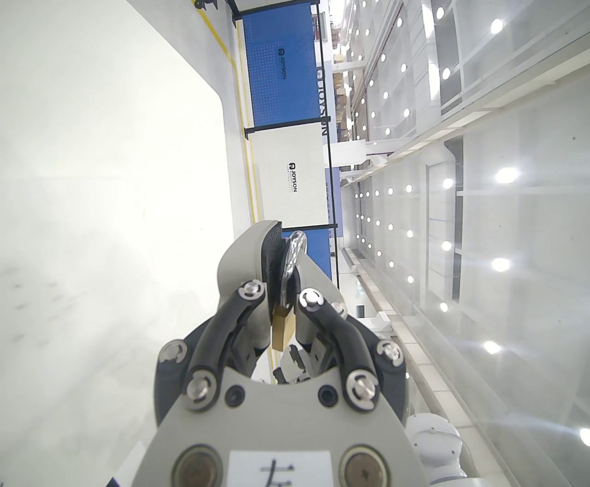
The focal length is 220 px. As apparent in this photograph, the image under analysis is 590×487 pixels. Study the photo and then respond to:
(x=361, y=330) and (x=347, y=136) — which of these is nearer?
(x=361, y=330)

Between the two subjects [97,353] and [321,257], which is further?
[321,257]

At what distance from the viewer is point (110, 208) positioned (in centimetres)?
25.5

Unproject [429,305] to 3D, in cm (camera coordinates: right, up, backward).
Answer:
(350.6, -149.3, -528.9)

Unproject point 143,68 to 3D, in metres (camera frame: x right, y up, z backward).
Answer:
(-0.210, 0.256, -0.301)

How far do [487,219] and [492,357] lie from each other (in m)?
2.494

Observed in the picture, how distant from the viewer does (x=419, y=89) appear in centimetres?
457.7

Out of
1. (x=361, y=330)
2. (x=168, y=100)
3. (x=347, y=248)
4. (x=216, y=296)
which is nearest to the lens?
(x=361, y=330)

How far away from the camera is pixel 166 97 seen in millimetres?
356

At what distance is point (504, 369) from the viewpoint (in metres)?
3.473

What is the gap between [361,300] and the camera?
704.3 cm

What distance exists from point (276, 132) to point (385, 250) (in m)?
5.777

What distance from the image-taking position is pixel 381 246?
7.255 metres

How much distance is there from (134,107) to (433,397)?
6162 mm

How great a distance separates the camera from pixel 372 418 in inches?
2.18

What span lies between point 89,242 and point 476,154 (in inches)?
220.26

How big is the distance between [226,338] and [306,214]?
293.1cm

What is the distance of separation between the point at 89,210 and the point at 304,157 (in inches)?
110.69

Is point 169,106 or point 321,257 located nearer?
point 169,106

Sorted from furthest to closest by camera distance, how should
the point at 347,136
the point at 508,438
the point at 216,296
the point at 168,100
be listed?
the point at 347,136 > the point at 508,438 > the point at 216,296 > the point at 168,100

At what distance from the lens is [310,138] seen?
2.734 metres

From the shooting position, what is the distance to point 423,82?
4453 millimetres

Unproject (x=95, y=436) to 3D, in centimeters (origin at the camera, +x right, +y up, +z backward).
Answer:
(-21.5, -21.6, -22.1)
